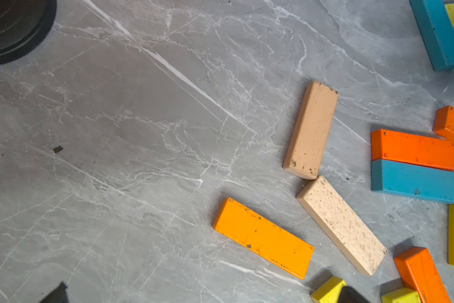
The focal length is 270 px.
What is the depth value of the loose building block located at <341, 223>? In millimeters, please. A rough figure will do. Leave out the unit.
245
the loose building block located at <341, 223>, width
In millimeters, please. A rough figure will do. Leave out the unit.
32
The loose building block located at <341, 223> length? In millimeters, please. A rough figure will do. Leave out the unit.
92
